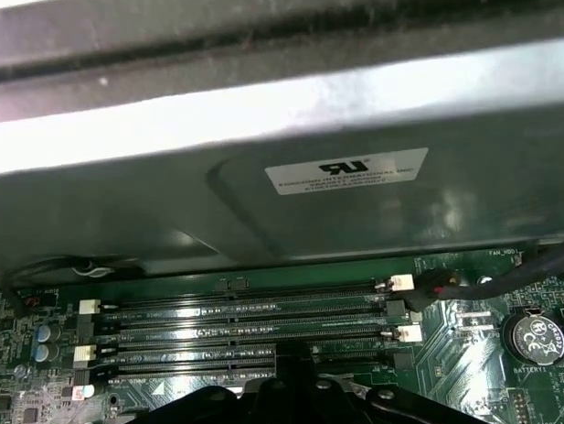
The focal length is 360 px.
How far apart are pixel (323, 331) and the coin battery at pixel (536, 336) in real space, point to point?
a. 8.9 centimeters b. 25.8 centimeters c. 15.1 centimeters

a

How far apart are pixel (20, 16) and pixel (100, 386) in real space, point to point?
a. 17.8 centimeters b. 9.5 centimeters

a

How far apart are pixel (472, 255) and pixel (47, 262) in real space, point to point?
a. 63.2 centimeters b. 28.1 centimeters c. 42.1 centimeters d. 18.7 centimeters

d

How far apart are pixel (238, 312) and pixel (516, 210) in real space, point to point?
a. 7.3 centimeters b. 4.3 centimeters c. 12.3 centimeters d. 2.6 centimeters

c

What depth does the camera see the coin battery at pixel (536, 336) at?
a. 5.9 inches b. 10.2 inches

a

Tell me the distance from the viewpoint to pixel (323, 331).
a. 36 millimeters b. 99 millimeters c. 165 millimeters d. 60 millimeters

c

